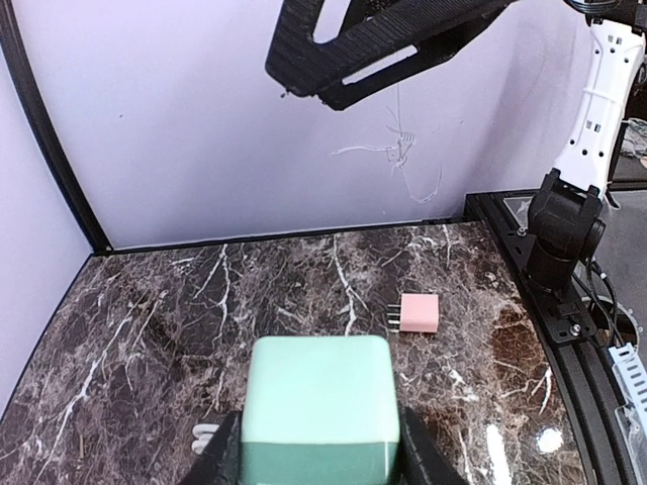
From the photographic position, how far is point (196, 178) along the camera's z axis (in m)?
0.556

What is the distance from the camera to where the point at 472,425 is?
274 millimetres

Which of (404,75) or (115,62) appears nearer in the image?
(404,75)

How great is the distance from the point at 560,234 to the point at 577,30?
1.203ft

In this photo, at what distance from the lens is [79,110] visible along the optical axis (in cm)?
47.3

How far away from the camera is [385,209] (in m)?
0.583

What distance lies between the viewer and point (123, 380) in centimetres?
36.2

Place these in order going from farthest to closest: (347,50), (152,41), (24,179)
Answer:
(24,179)
(152,41)
(347,50)

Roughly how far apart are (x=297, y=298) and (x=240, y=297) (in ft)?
0.258

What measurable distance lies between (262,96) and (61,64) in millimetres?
363

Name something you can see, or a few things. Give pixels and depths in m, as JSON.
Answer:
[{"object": "mint-green cube plug", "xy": [321, 404], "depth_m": 0.080}]

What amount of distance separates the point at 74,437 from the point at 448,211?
66.1cm

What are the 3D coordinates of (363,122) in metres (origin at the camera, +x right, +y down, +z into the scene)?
(0.071, -0.178, 0.487)

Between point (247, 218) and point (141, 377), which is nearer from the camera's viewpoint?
point (141, 377)

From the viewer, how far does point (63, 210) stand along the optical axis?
0.548 meters

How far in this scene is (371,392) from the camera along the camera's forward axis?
82 mm

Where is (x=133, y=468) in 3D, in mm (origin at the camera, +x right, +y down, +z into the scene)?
(-188, 233, 274)

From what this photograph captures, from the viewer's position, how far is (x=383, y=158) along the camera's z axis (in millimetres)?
523
